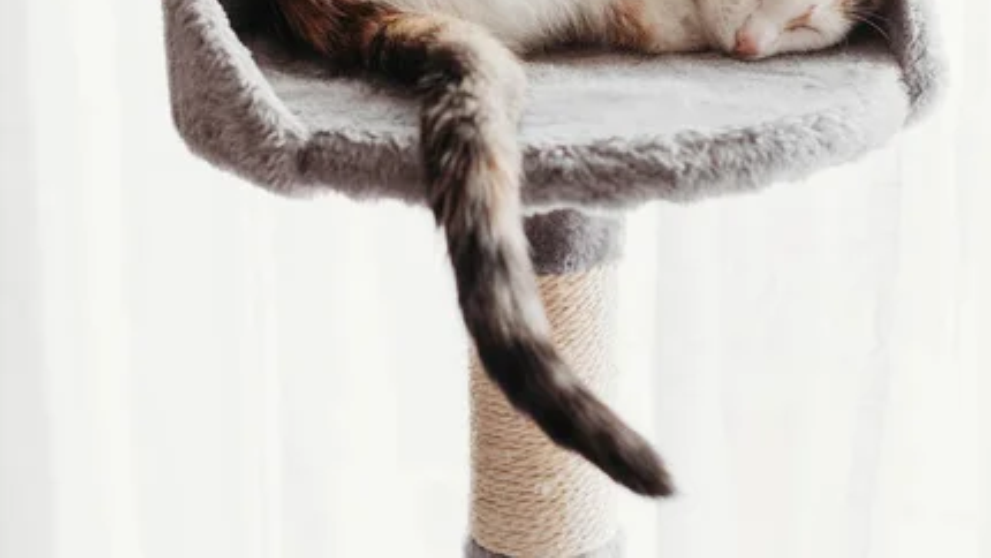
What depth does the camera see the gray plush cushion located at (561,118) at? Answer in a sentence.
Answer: The gray plush cushion located at (561,118) lies at roughly 120.2 centimeters from the camera.
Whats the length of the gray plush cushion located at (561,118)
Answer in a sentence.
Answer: The longest measurement of the gray plush cushion located at (561,118) is around 37.4 centimeters.
